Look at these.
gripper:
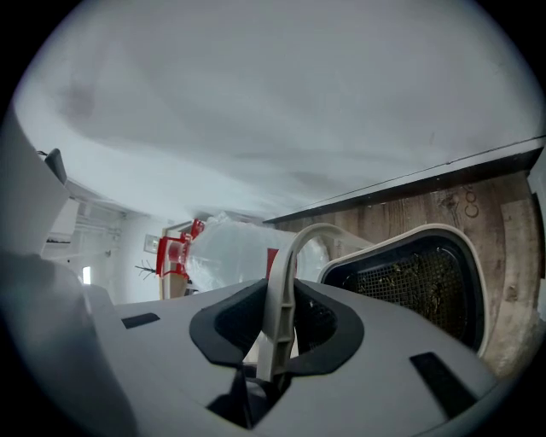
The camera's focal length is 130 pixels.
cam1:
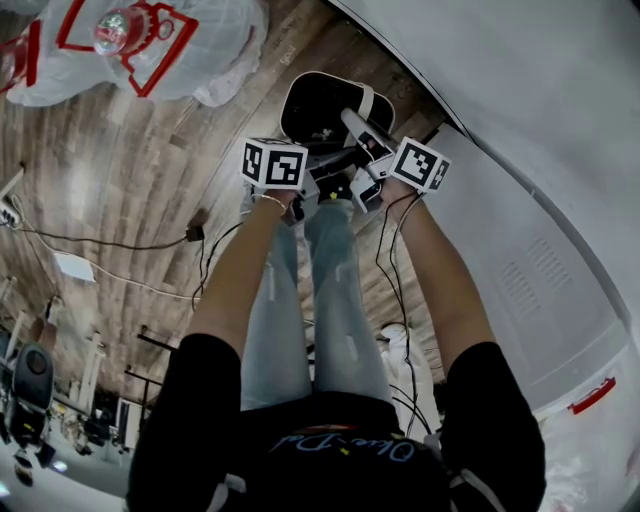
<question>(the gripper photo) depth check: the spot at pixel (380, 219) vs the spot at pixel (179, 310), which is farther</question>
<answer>the spot at pixel (380, 219)</answer>
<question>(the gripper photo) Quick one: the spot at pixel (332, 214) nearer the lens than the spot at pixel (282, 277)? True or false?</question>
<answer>false</answer>
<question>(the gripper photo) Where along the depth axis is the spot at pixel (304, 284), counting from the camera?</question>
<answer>about 0.093 metres</answer>
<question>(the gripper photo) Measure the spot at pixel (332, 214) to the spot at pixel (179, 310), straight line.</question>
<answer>about 0.484 metres</answer>
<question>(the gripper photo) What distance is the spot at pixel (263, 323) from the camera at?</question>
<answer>about 0.084 metres</answer>
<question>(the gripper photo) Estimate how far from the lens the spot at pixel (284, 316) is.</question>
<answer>about 0.082 metres</answer>
